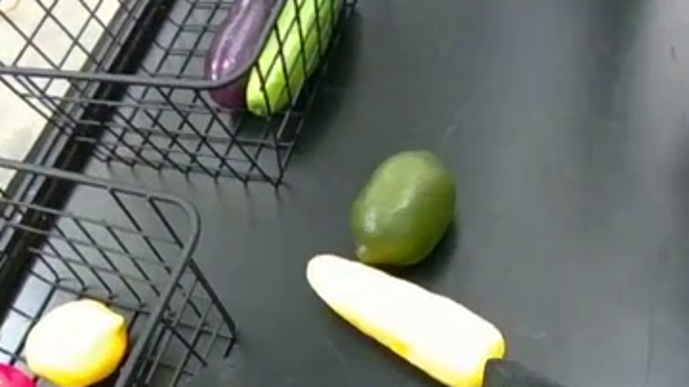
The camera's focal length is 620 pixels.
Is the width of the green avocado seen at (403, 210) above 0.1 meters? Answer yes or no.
No.

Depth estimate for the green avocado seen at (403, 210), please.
Estimated at 0.342 meters.

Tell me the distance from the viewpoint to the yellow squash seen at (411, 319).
0.320 meters.

